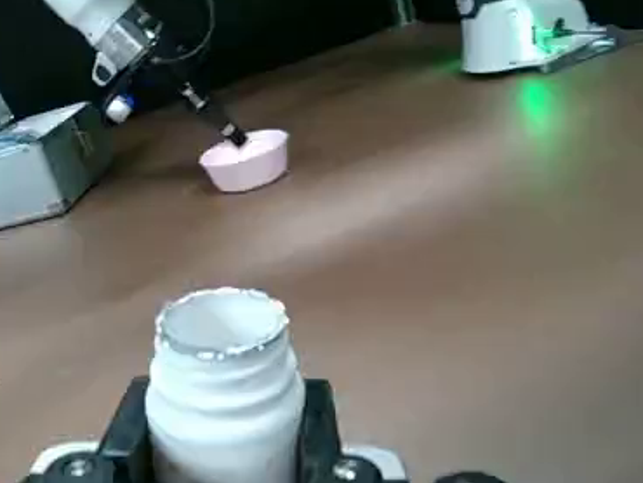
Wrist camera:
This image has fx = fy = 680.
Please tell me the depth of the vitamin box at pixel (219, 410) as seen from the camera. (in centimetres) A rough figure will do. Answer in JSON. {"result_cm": 12}
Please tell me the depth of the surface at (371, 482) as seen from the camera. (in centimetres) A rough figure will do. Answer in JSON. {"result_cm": 11}
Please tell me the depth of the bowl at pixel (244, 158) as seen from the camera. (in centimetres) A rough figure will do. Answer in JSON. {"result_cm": 86}
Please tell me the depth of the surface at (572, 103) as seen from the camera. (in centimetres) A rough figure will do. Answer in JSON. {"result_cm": 85}
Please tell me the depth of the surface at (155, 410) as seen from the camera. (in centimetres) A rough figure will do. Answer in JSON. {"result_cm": 13}
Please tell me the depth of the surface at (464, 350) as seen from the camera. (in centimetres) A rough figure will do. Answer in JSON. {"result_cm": 47}
